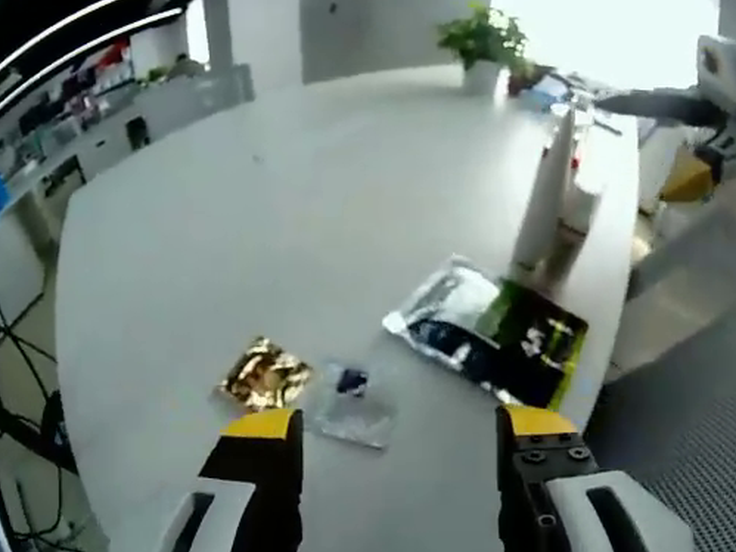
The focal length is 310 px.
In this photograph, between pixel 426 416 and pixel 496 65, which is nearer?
pixel 426 416

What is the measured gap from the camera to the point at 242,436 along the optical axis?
79 mm

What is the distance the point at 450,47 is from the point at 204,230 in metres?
1.006

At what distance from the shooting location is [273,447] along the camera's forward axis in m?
0.075

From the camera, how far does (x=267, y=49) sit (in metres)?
2.053

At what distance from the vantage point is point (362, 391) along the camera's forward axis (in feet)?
0.716

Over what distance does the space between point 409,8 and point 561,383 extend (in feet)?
9.444

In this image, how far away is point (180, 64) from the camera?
262.7 cm

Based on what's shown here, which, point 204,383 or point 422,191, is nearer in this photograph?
point 204,383

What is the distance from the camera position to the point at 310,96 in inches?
34.93

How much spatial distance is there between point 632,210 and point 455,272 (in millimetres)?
390

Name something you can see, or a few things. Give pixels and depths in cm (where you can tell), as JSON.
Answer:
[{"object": "gold packet", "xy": [267, 374], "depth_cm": 23.1}, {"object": "clear sachet", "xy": [351, 408]}, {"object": "tube", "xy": [546, 201], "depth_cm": 20.8}]

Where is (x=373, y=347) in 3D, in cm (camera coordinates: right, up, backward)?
(0.4, -5.7, -24.5)

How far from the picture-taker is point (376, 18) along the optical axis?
206.7 centimetres

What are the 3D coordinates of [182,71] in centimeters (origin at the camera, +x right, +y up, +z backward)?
(-223.5, 237.6, -260.9)

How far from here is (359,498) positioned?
163mm

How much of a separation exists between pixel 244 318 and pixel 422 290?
166mm

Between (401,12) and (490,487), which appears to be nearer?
(490,487)
